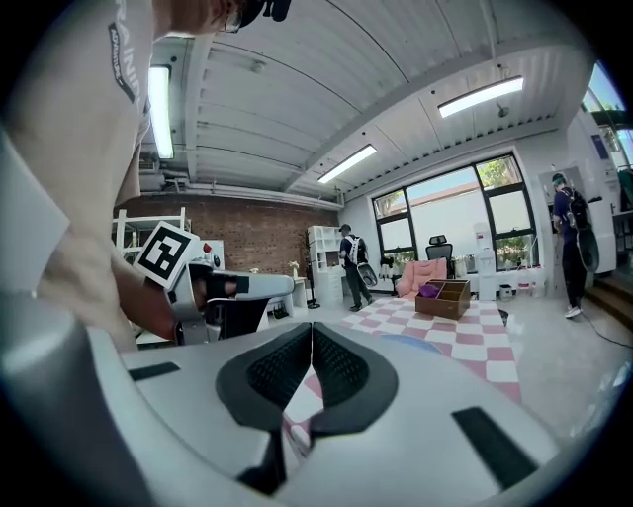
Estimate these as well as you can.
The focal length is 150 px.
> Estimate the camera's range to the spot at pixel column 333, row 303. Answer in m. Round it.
3.3 m
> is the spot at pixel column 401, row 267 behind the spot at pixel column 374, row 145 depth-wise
Yes
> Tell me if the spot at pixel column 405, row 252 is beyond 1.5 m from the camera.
Yes
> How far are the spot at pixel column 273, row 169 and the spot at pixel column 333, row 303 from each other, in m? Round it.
3.1 m
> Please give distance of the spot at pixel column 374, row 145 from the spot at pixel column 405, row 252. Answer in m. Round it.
2.5 m
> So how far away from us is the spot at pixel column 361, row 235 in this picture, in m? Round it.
4.0 m
